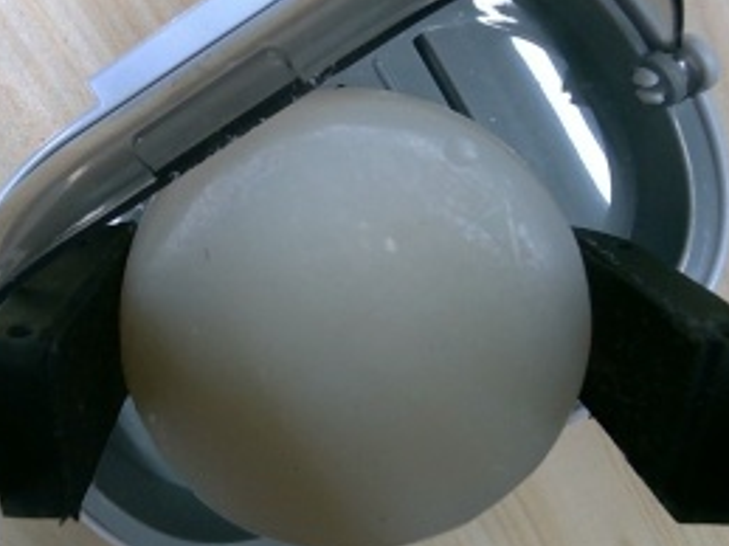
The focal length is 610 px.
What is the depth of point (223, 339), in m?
0.077
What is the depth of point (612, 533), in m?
0.184
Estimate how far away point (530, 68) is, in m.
0.121
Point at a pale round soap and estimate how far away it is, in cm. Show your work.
Location: (353, 302)
Endpoints: (161, 452), (552, 202)
Apparent size = sqrt((552 - 161)**2 + (452 - 202)**2) = 464 px
Physical size ~ 6.2 cm
Distance = focal length * physical size / apparent size = 610 * 6.2 / 464 = 8.2 cm
